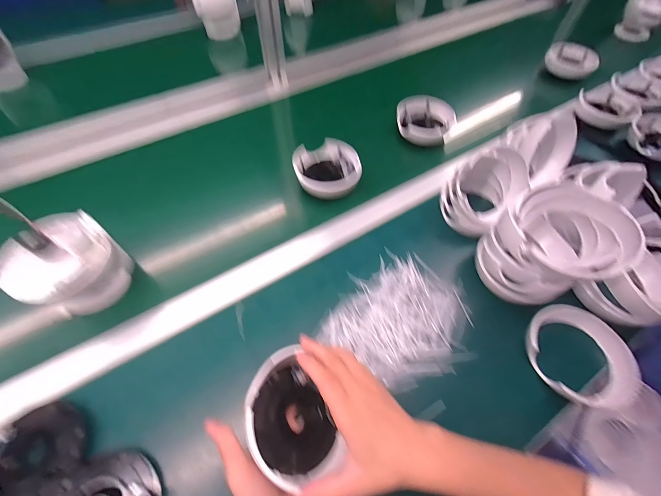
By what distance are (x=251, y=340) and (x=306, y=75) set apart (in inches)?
63.20

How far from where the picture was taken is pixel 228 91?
751mm

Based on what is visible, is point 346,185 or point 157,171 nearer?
point 346,185

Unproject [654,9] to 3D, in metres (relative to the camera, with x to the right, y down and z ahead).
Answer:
(0.960, -0.707, 0.871)

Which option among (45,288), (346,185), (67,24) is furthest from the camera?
(67,24)

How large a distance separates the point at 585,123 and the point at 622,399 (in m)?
0.590

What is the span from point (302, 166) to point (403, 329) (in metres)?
0.330

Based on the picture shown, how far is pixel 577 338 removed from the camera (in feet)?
1.357

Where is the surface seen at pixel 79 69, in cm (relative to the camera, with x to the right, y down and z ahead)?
(-74.3, -52.8, 87.2)

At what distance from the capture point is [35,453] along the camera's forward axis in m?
0.309

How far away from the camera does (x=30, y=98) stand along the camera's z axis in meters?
0.813

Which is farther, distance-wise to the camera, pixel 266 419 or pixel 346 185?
pixel 346 185

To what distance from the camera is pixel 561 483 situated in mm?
265

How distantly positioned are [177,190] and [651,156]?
1.010 m

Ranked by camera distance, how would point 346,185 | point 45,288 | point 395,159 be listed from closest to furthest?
point 45,288 < point 346,185 < point 395,159

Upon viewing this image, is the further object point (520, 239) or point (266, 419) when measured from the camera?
point (520, 239)

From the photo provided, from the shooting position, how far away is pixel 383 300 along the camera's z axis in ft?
1.373

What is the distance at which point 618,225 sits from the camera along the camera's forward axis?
348mm

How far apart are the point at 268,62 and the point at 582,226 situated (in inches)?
28.27

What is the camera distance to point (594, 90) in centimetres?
71.4

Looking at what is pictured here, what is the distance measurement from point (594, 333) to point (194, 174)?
790mm

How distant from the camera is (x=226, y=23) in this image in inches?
36.20

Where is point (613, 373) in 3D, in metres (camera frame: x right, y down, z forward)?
(0.367, 0.163, 0.382)
